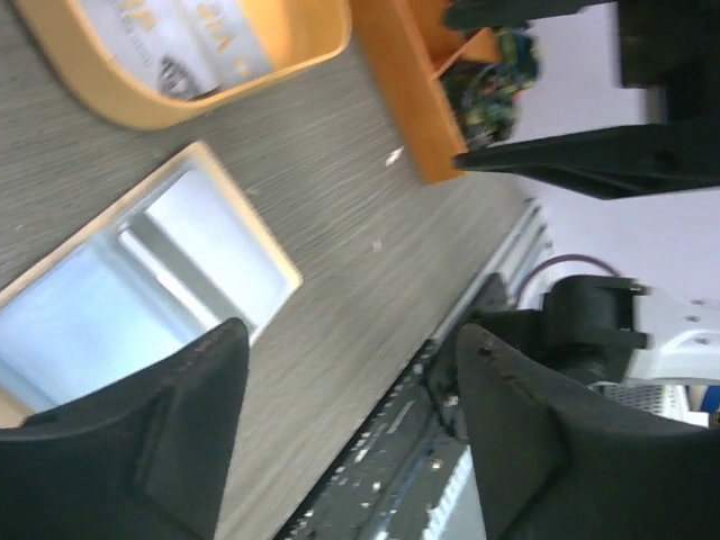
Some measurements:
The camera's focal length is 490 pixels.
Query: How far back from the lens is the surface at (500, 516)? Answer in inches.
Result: about 4.0 in
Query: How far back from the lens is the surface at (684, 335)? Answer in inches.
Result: about 14.1 in
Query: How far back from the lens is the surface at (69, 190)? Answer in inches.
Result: about 8.4 in
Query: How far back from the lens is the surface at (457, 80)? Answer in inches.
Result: about 16.4 in
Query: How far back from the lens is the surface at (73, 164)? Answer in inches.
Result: about 8.6 in
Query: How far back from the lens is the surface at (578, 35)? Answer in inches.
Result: about 22.4 in
